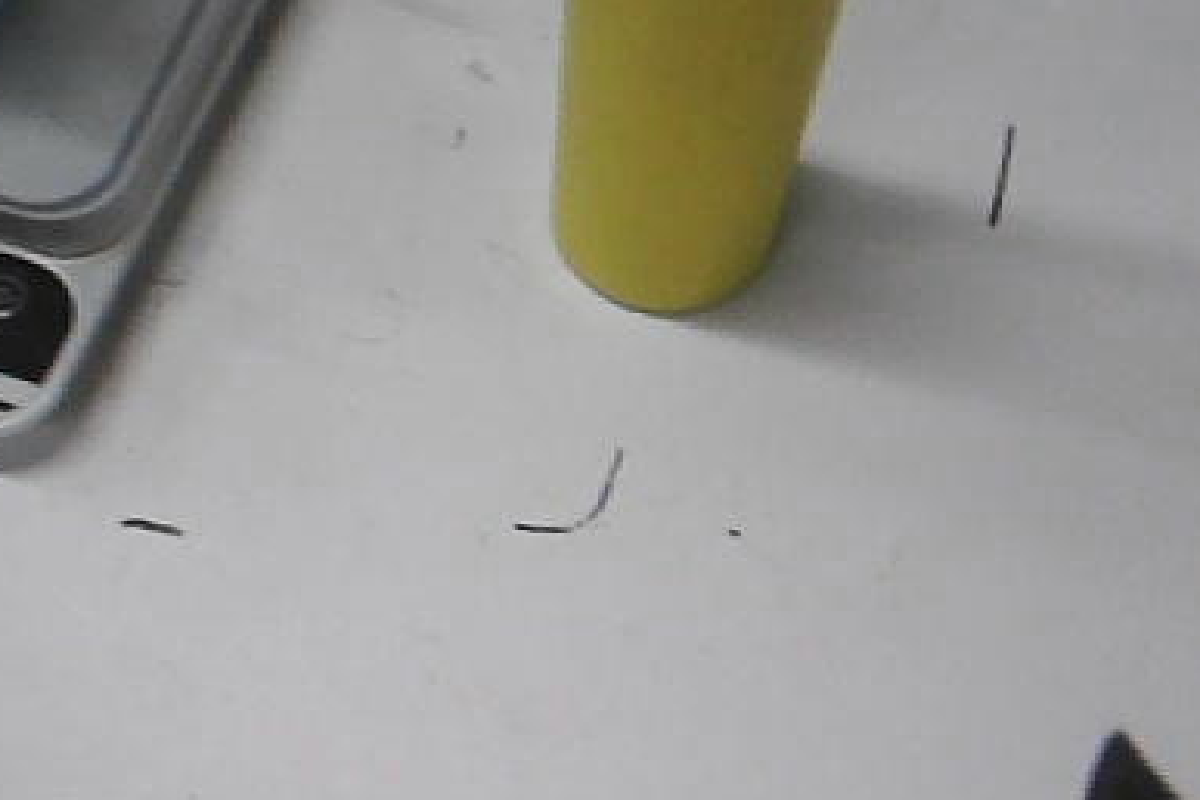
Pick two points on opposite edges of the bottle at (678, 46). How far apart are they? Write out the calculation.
Physical span ≈ 5.9 cm
Edge pixels: (566, 38), (826, 57)
Span in pixels = √((826 - 566)² + (57 - 38)²) = 261 px
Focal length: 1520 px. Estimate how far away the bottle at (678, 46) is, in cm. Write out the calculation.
Depth = focal length × physical span / span in pixels = 1520 × 5.9 / 261 = 34.4 cm
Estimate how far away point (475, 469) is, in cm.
40.0
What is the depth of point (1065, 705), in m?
0.380
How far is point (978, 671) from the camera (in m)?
0.383
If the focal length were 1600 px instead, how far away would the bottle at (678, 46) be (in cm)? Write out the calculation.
Depth = focal length × physical span / span in pixels = 1600 × 5.9 / 261 = 36.2 cm
